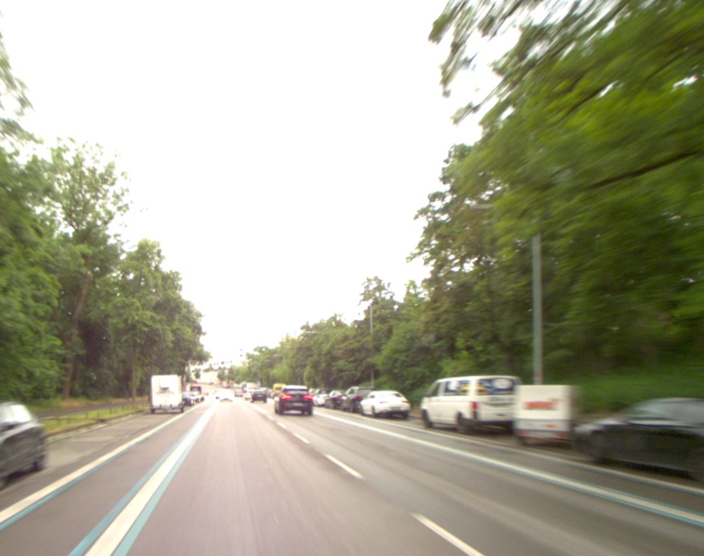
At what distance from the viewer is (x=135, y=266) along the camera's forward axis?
1594 inches

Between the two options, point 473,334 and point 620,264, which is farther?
point 473,334

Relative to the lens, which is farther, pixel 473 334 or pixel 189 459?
pixel 473 334

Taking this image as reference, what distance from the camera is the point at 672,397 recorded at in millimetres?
17148

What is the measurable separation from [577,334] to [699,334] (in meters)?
3.66

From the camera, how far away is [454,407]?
2038cm

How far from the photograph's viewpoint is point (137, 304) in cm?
3916

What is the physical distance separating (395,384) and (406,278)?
41789mm

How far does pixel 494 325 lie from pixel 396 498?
19908mm

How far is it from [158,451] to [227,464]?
367cm

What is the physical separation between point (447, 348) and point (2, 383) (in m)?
25.4

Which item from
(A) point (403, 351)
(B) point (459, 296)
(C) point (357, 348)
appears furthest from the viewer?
(C) point (357, 348)

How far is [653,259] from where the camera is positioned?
20887 millimetres

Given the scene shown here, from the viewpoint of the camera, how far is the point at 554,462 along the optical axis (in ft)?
50.6

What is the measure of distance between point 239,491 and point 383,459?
210 inches

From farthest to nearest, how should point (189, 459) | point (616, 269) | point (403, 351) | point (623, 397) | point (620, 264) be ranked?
1. point (403, 351)
2. point (620, 264)
3. point (616, 269)
4. point (623, 397)
5. point (189, 459)

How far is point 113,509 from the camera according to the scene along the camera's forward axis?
6839 mm

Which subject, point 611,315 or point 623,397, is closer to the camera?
point 623,397

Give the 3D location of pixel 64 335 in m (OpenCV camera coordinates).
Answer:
(-22.71, 4.17, 40.79)

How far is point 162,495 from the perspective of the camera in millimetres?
7961

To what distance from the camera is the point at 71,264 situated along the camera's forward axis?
4023cm

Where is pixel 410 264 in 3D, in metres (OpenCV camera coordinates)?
(5.44, -1.09, 65.03)

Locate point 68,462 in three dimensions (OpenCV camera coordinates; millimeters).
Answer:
(-6652, 4216, 11686)
